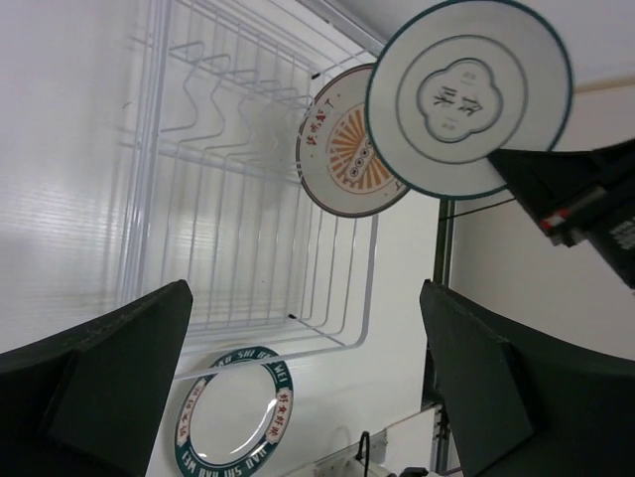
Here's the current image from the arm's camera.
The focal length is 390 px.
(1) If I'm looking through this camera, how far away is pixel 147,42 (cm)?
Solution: 40.5 centimetres from the camera.
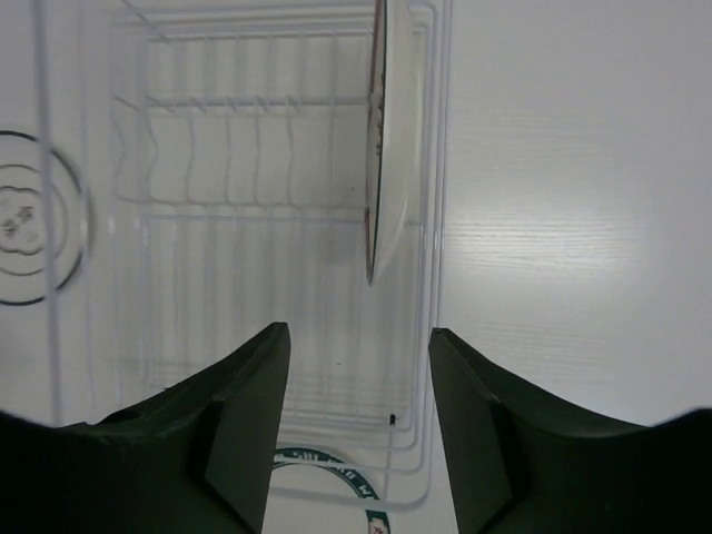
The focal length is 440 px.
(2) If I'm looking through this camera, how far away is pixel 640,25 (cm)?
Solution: 37.0 centimetres from the camera.
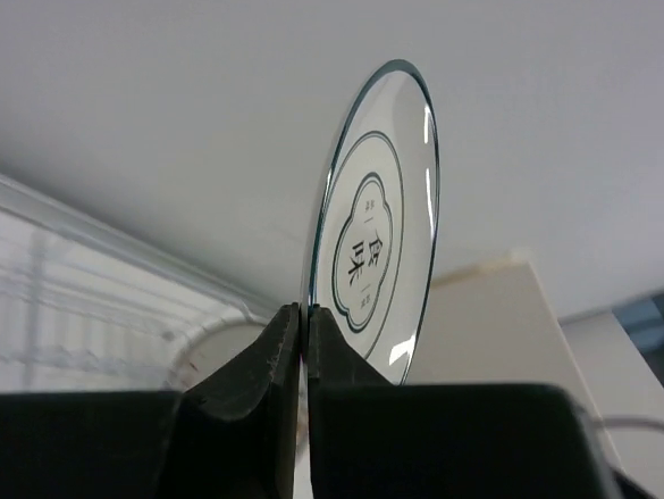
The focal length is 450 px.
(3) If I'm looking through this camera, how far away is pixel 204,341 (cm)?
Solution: 55.6 centimetres from the camera.
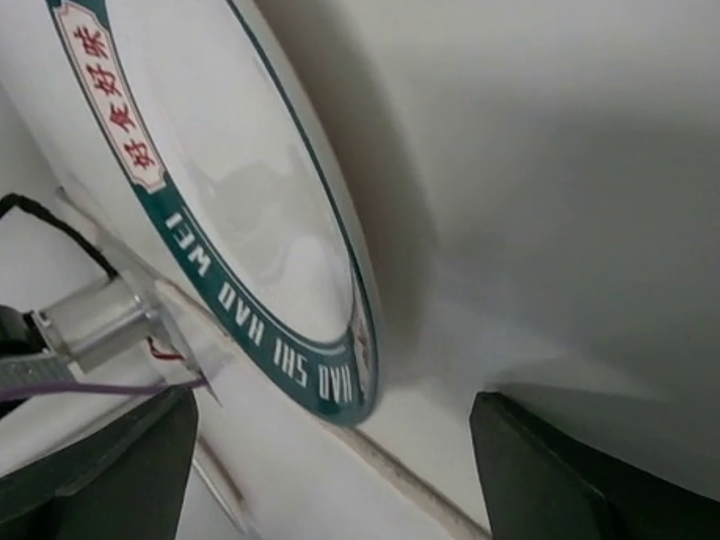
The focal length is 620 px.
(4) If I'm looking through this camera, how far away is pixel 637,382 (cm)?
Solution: 9.8 centimetres from the camera.
